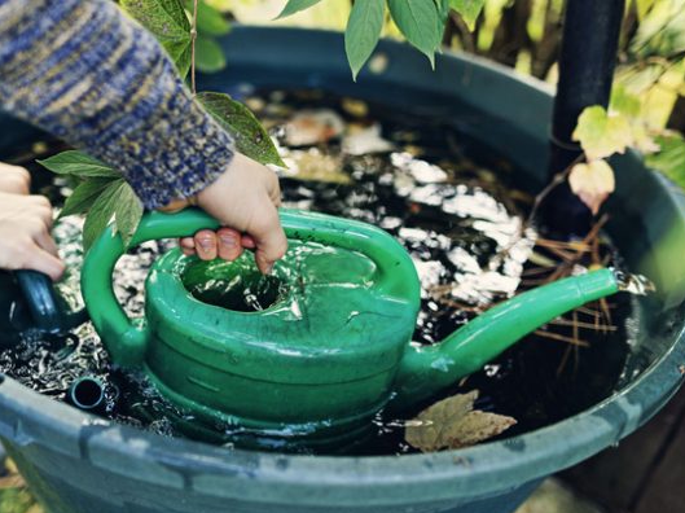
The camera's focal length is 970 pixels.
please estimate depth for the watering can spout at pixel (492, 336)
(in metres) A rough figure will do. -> approximately 0.84 m
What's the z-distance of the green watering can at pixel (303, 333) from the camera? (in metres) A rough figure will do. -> approximately 0.79 m
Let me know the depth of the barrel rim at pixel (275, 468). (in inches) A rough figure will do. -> approximately 26 in
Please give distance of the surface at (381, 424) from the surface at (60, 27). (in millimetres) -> approximately 454 mm
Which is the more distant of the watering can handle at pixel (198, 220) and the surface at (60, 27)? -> the watering can handle at pixel (198, 220)
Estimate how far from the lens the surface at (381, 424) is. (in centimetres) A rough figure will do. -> approximately 88 cm
